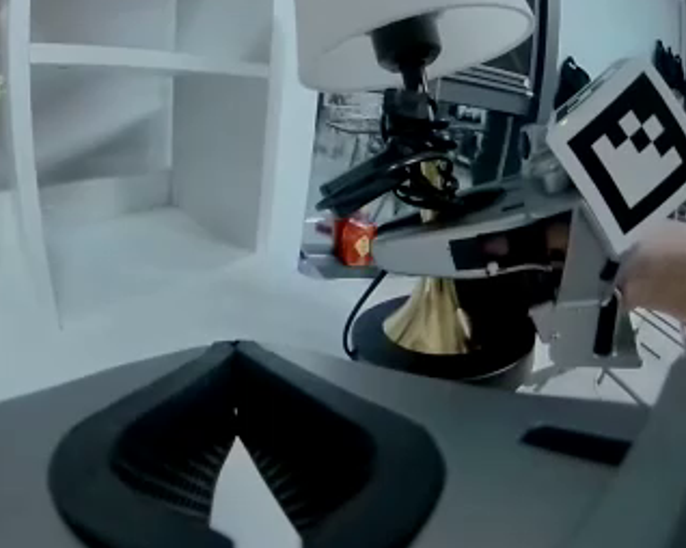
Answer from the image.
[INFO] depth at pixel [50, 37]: 25.0 cm.
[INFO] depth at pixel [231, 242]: 44.1 cm.
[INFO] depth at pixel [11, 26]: 9.2 cm.
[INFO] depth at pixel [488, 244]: 19.2 cm.
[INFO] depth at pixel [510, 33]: 18.8 cm.
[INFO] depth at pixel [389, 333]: 26.0 cm.
